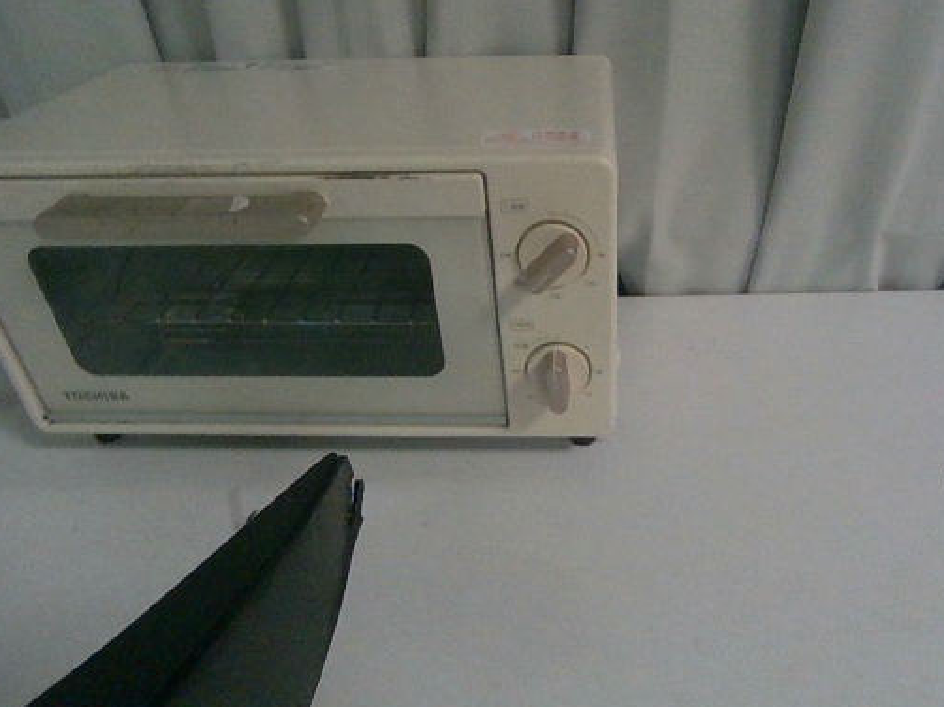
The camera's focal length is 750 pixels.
| lateral correction for the handle @ <177, 211> | left |
| TCP advance needed to reach the handle @ <177, 211> (millimetres) | 247 |
